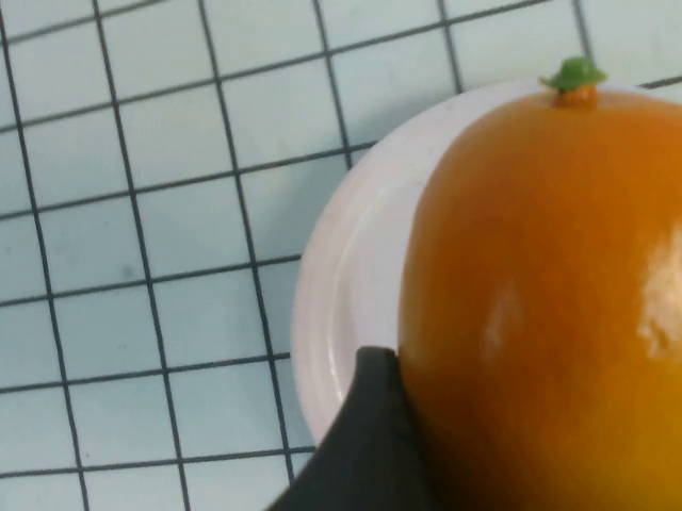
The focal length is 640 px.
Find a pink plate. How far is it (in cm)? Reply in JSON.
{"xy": [341, 267], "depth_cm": 25.5}
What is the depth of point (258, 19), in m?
0.271
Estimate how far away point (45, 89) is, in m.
0.293
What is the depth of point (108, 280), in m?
0.286
